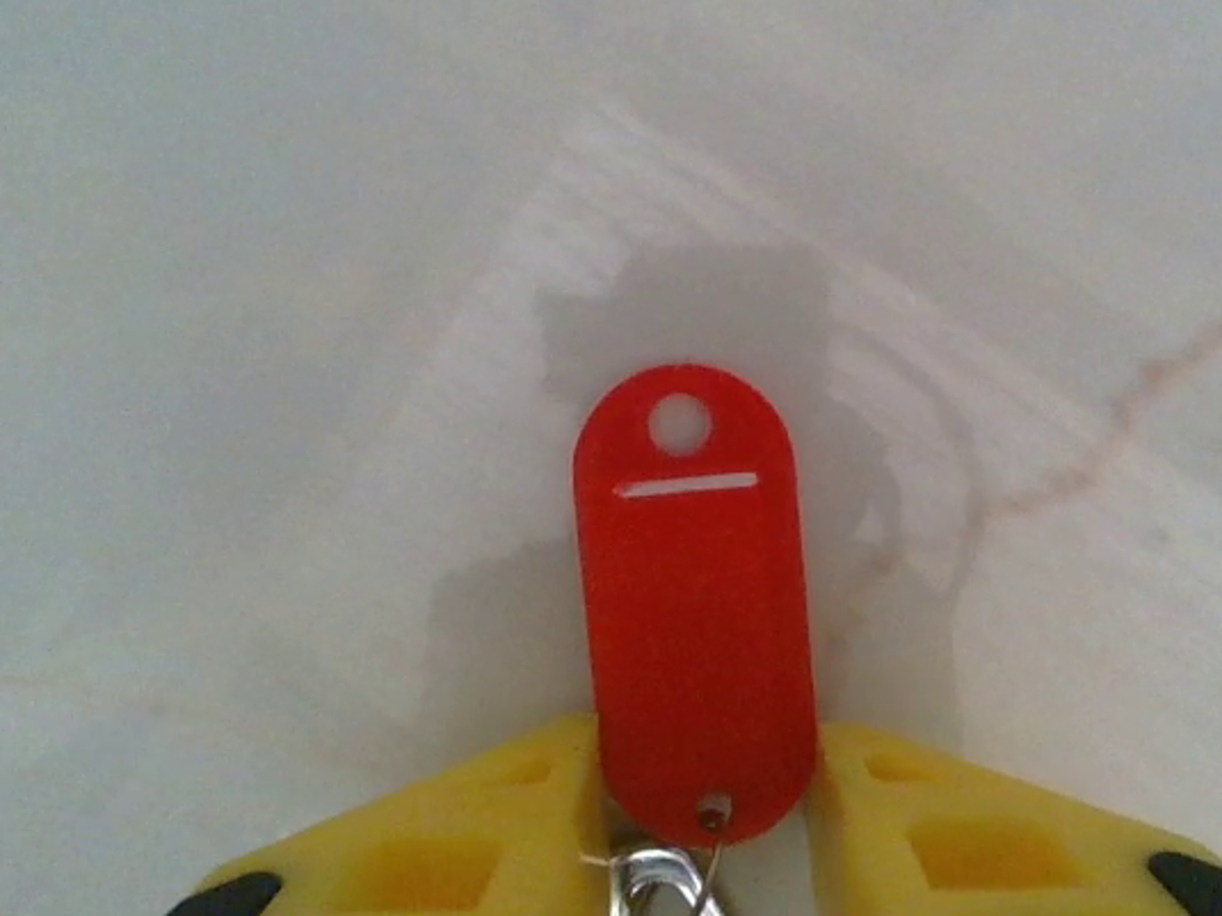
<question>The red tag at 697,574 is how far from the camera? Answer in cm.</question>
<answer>8.3cm</answer>
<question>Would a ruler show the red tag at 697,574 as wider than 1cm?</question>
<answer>yes</answer>
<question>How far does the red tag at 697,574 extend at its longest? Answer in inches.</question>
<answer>1.8in</answer>
